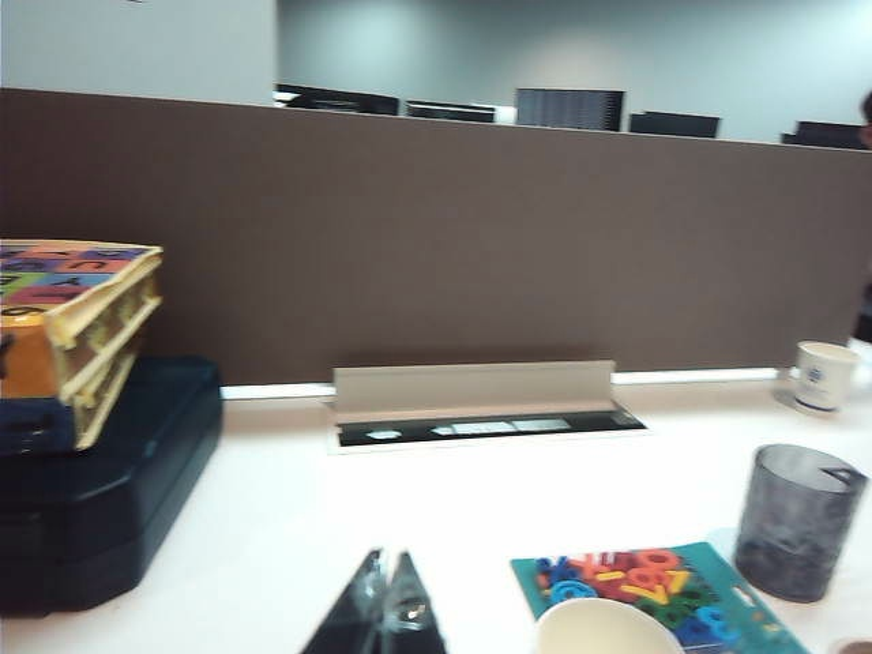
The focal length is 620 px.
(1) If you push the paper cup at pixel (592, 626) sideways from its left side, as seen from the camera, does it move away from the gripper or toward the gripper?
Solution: Away from the gripper.
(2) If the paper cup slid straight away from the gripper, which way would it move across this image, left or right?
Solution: Right.
